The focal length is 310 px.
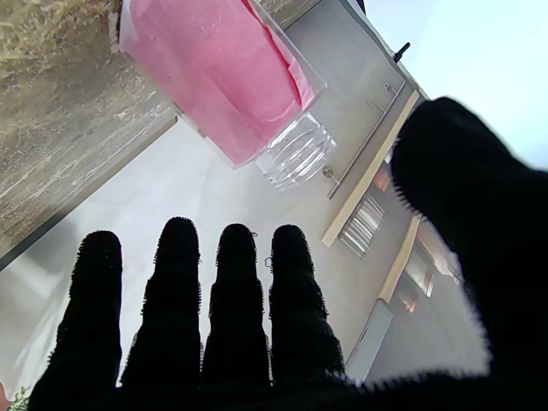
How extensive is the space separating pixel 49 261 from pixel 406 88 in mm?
1092

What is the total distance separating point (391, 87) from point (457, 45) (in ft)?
0.766

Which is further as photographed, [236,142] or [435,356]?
[435,356]

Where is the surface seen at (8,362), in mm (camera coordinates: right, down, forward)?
(-384, 229, 407)

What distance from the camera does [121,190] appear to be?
1.803 feet

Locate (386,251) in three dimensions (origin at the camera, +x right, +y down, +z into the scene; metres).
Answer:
(0.280, 0.116, 0.830)

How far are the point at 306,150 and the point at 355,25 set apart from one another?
1044 mm

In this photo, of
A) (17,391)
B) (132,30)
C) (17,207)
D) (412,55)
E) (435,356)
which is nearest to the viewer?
(132,30)

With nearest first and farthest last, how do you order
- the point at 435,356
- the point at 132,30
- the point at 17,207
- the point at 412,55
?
the point at 132,30
the point at 17,207
the point at 435,356
the point at 412,55

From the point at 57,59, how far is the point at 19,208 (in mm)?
202

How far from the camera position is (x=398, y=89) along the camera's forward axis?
1039mm

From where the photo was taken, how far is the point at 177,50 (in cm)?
15.0

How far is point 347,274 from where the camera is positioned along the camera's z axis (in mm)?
754

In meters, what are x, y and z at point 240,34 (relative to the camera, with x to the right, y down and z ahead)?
(-0.017, -0.087, 0.156)

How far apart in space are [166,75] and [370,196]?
2.470 feet

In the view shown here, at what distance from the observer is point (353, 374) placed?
2.277 feet

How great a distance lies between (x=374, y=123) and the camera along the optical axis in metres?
0.937

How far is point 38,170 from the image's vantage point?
0.760 feet

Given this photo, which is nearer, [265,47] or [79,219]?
[265,47]

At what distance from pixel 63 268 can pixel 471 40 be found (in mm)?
1226

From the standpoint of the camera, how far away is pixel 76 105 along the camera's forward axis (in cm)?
19.3

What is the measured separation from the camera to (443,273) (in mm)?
921

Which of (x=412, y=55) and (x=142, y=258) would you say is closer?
(x=142, y=258)
